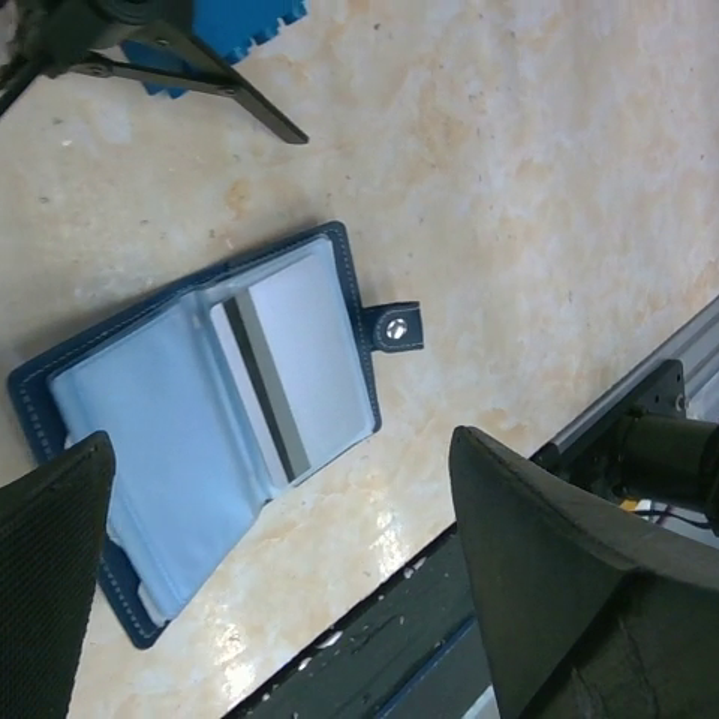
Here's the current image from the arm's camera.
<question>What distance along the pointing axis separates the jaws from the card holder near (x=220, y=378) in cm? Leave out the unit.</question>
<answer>7.1</answer>
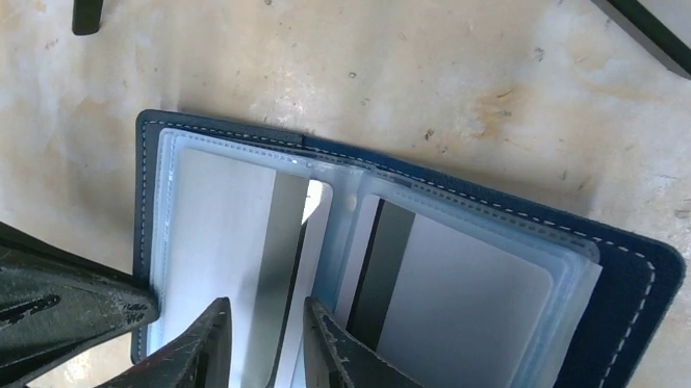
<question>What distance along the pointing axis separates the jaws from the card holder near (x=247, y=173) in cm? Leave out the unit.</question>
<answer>2.9</answer>
